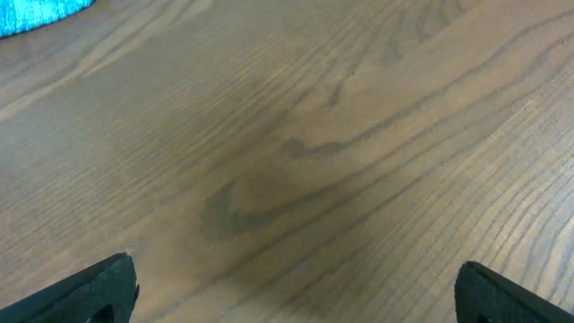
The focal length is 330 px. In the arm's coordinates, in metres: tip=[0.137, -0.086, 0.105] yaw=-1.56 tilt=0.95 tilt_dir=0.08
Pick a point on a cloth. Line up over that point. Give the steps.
Cloth: at (13, 6)
Where the gripper would land: (313, 320)
Offset right in the image: about -0.285 m
Offset up in the image: about 0.275 m
Image right, in the arm's axes = (cos(yaw), sin(yaw)) = (cos(-1.56), sin(-1.56)) = (0.011, -1.000)
Image up, in the arm's axes = (-sin(yaw), cos(yaw)) = (1.000, 0.011)
Move = offset right * image right + offset up * image up = -0.285 * (0.011, -1.000) + 0.275 * (1.000, 0.011) = (0.272, 0.288) m
Goal = tip + move = (0.137, -0.086) + (0.272, 0.288) = (0.409, 0.202) m
Distance to move = sqrt(0.272^2 + 0.288^2) = 0.396 m
Lined up already (within 0.02 m)? 0.396 >= 0.02, so no
